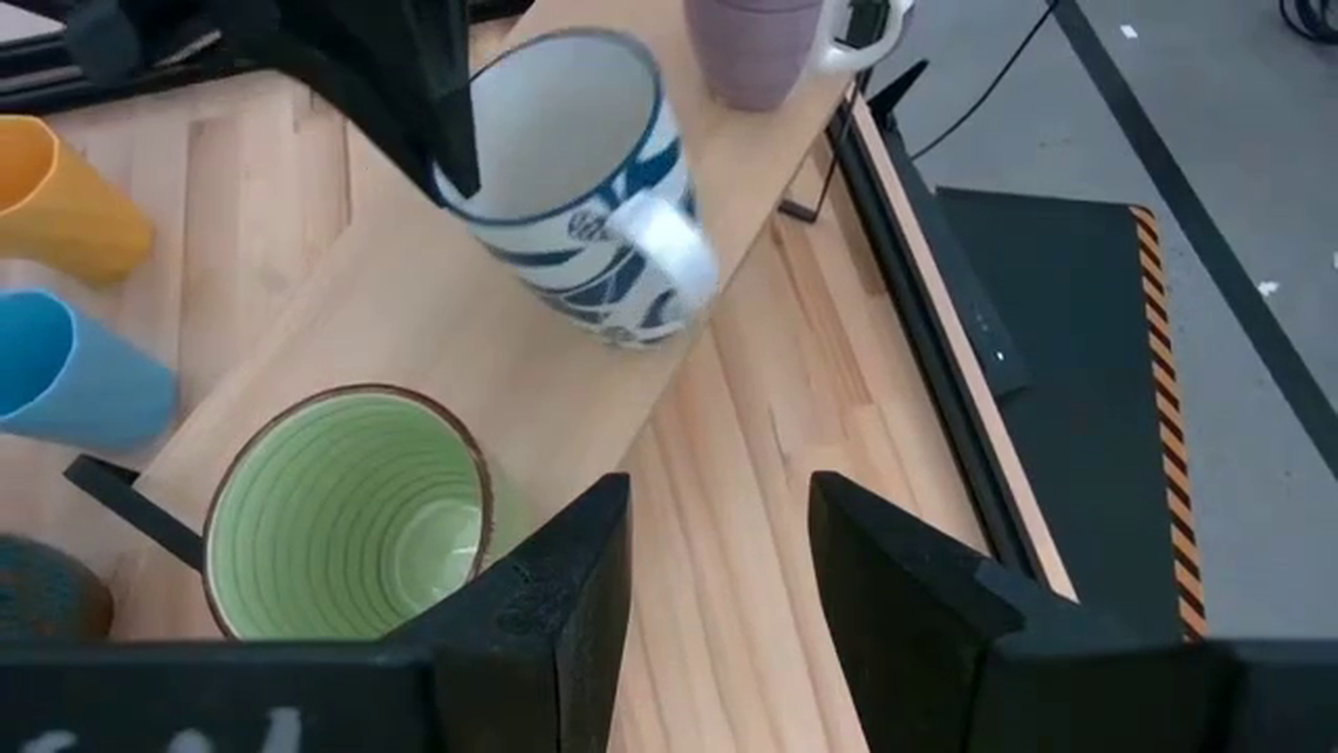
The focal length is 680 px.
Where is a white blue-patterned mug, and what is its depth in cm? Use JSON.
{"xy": [578, 212], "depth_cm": 21.3}
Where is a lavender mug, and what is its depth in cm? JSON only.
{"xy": [764, 40], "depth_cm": 32.1}
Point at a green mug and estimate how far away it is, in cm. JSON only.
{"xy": [364, 513], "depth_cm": 26.2}
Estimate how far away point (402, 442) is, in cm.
23.8
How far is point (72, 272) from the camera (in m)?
0.516
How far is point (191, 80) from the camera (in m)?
0.603
